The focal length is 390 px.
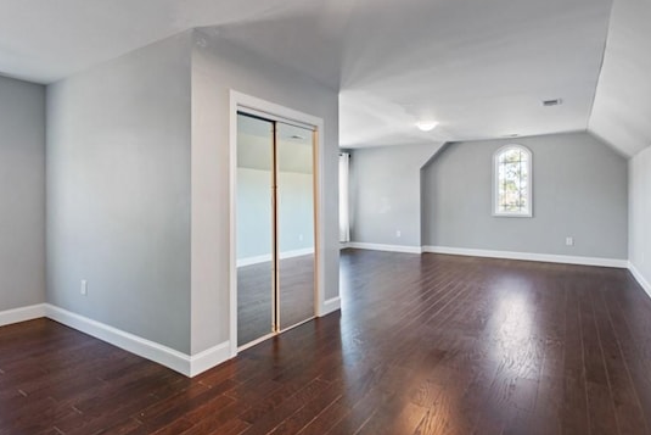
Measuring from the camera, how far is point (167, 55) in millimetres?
2831

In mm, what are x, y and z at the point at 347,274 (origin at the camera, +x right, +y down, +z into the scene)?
(344, 929, 6380)

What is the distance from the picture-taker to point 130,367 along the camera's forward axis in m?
2.77

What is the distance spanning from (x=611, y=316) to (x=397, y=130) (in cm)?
414

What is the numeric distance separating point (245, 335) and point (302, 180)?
5.08 feet

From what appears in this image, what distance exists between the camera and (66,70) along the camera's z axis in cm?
346

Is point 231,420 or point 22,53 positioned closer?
point 231,420

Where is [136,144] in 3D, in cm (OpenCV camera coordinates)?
(-149, -57, 305)

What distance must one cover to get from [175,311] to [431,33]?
270 centimetres

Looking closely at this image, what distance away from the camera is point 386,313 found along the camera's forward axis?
4210mm

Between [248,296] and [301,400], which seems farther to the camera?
[248,296]

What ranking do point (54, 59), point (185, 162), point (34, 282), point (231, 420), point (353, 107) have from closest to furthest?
point (231, 420), point (185, 162), point (54, 59), point (34, 282), point (353, 107)

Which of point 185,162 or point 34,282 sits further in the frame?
point 34,282

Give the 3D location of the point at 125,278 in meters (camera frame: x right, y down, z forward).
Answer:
(-1.63, 0.50, 3.11)

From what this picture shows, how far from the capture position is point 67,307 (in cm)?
368

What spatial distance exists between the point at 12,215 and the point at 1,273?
1.89ft

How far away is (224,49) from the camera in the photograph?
9.55 ft

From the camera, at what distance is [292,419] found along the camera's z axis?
2136 mm

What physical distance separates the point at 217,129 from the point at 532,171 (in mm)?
6894

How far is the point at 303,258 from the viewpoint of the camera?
153 inches

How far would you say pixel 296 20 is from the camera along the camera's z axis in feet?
8.59

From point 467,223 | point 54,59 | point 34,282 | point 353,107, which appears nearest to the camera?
point 54,59

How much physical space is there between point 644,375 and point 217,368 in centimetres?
296
